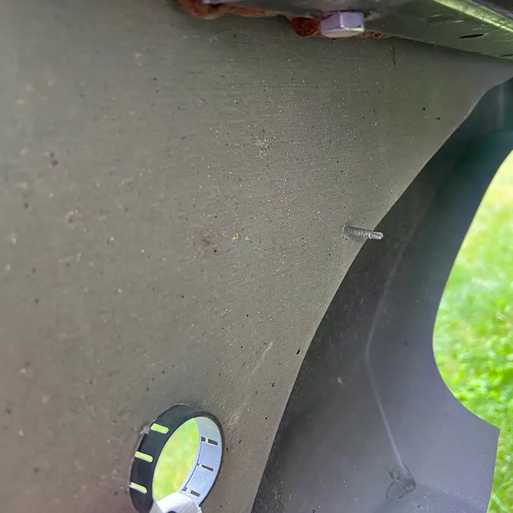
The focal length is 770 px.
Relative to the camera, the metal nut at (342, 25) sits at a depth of 24 cm.
